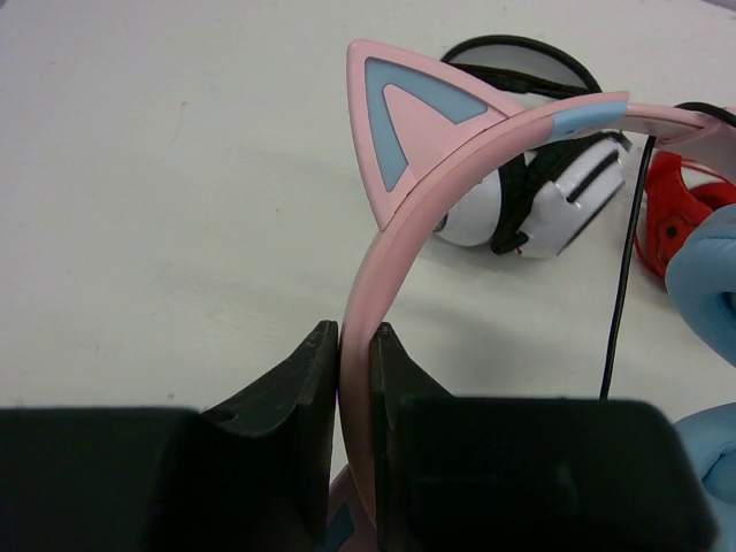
The surface at (284, 62) is more remote from the camera than the surface at (437, 83) by 25.6 centimetres.
Going straight from the surface at (500, 193) to the surface at (437, 83) covers 15.5 centimetres.
The scene depth at the surface at (452, 99) is 12.8 centimetres.
The distance from the camera to the surface at (150, 280) is 32.0 centimetres.
Along the camera's viewing axis, the surface at (591, 29) is 43.2 centimetres out.
The estimated depth of the surface at (391, 236) from the camera is 12.4 centimetres.
